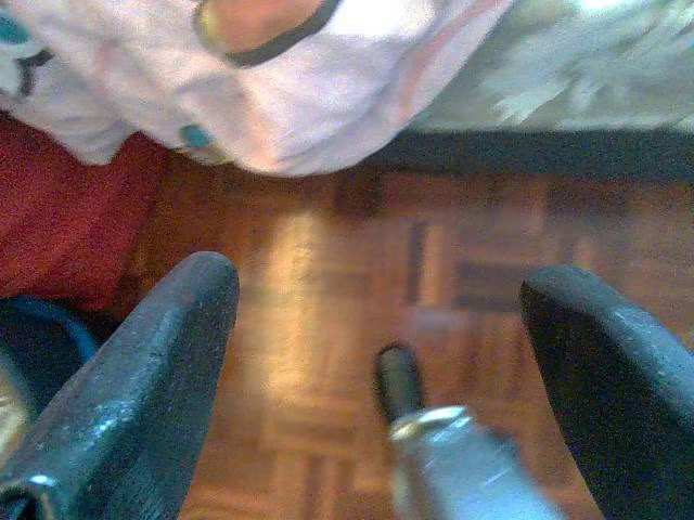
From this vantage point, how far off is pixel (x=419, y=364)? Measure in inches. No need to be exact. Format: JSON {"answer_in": 26}
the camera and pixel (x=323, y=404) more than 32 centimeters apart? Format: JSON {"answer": true}
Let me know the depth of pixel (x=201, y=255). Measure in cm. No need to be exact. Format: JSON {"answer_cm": 10}
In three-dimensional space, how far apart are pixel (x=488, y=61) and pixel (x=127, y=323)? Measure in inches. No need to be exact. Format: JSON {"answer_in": 13}
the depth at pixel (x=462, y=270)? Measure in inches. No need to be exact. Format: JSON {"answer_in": 26}
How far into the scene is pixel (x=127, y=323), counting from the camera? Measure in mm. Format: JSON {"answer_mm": 69}
